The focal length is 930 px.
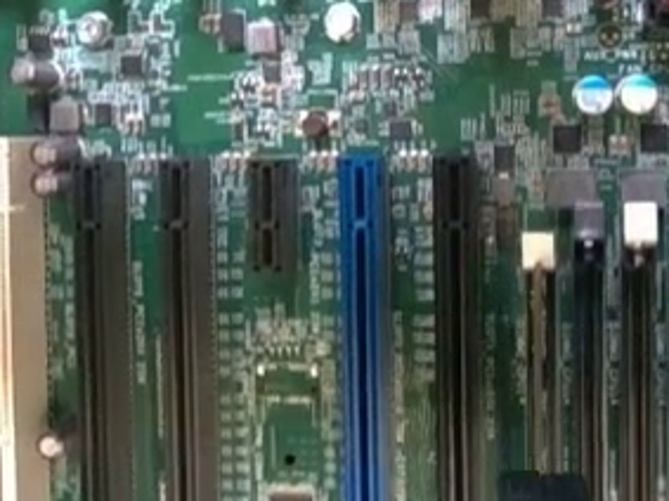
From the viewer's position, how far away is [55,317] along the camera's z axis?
231 mm

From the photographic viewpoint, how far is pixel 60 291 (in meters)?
0.230

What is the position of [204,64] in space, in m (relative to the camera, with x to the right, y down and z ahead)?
(-0.029, -0.043, 0.217)

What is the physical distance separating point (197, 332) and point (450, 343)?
0.058 m

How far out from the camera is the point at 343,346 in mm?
207

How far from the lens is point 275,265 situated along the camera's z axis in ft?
0.679

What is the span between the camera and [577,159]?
0.198m

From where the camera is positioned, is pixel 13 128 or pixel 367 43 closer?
pixel 367 43

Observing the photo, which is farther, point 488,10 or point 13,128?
point 13,128

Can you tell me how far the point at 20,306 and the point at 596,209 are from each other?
0.130 m

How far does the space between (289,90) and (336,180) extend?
0.081 ft

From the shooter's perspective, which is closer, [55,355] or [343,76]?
[343,76]

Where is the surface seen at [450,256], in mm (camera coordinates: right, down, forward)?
(25, 1, 198)

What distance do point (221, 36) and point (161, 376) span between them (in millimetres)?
79

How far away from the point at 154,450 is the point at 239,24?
0.329 feet

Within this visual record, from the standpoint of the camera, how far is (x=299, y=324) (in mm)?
219

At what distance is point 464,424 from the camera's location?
20.4 cm

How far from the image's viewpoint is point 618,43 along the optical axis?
0.193m

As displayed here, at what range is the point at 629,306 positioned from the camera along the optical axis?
7.64 inches

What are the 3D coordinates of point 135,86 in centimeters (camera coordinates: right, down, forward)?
(-4.5, -3.8, 22.1)
